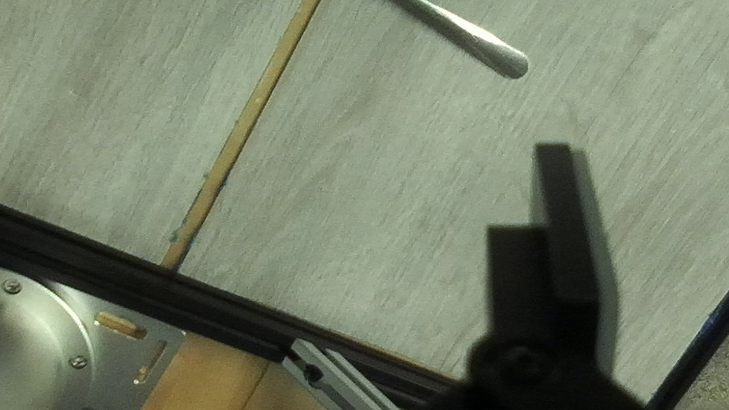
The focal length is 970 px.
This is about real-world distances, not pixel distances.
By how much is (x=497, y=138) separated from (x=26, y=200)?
24.6 centimetres

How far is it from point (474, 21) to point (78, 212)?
0.743ft

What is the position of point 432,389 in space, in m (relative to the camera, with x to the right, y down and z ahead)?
(0.041, 0.110, 0.579)

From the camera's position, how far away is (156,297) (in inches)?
20.91

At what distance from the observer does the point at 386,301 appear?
55.8cm

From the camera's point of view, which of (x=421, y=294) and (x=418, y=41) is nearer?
(x=418, y=41)

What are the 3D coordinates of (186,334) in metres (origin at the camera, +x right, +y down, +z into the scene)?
(-0.096, 0.071, 0.547)

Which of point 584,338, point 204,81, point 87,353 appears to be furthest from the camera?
point 87,353

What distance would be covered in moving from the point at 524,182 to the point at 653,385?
0.571 ft

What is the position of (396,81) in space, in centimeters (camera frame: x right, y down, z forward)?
(1.7, -6.4, 50.2)

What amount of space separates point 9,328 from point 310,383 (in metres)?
0.15

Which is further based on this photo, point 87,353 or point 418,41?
point 87,353

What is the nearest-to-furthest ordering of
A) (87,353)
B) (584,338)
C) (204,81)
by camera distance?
(584,338), (204,81), (87,353)

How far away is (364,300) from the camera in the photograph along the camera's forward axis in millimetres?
557

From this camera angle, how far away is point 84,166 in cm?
50.6

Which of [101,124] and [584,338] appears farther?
[101,124]

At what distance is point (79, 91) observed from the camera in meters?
0.49

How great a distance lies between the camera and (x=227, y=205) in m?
0.52

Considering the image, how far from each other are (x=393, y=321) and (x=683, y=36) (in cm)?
23.0

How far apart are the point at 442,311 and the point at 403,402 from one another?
59 millimetres

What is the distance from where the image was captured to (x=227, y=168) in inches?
20.26

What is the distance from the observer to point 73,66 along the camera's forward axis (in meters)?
0.48

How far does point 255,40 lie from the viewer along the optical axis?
1.596 feet
